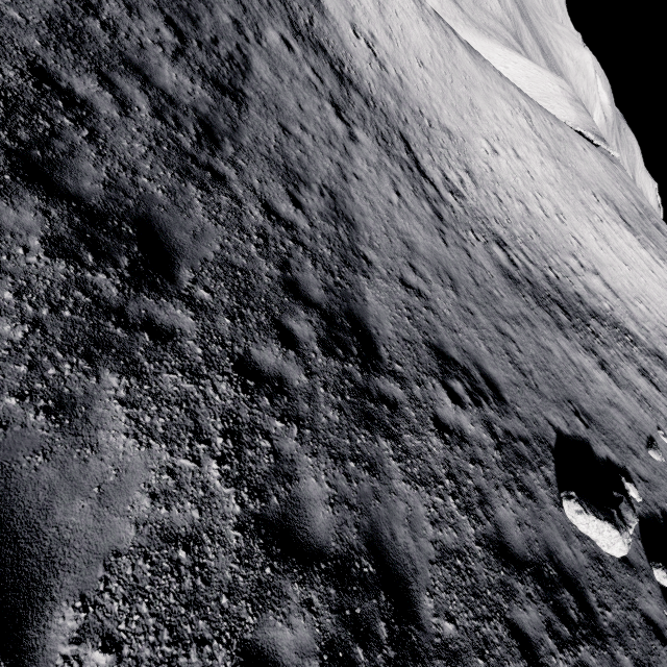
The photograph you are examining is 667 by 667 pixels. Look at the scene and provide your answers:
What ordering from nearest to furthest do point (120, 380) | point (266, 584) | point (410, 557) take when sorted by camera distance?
point (266, 584)
point (120, 380)
point (410, 557)

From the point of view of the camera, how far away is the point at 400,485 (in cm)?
543

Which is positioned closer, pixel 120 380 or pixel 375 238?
pixel 120 380

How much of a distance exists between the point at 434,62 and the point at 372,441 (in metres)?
28.5

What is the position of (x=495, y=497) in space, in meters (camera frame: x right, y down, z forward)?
(3.12, 3.16, 6.42)

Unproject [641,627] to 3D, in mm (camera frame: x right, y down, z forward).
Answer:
(5981, 5718, 6477)

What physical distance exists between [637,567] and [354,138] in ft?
50.0

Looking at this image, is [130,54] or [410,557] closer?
[410,557]

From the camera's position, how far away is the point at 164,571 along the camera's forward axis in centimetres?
324

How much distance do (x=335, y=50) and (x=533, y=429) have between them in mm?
18335

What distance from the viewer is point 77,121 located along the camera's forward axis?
17.9ft

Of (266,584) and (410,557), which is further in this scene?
(410,557)

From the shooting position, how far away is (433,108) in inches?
813

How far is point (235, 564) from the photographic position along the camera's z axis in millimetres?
3594

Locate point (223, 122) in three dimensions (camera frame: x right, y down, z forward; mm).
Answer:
(-2679, -5142, 8125)

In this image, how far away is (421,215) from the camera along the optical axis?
42.1ft

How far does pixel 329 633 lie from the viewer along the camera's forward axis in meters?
3.74

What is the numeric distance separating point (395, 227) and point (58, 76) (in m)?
8.68

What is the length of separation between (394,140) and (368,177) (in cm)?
517

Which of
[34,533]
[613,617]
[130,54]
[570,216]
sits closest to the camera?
[34,533]

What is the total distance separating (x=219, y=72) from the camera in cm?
907

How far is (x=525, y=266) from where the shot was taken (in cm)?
1630

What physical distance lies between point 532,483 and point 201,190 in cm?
922
